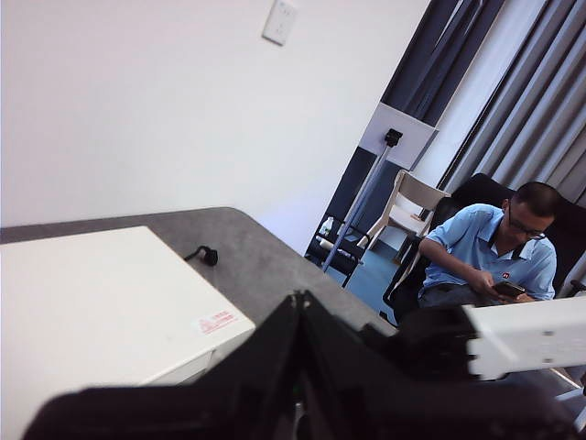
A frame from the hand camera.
1. Point x=159, y=209 from point x=477, y=62, distance? Report lengths in centimeters. Just the number.
267.7
2. the depth at point x=159, y=209? Report lengths in centimeters. Just the number.
102.7
3. What's the z-distance of point x=449, y=72 from the camera? Report lengths in centimeters. Just the number.
296.2
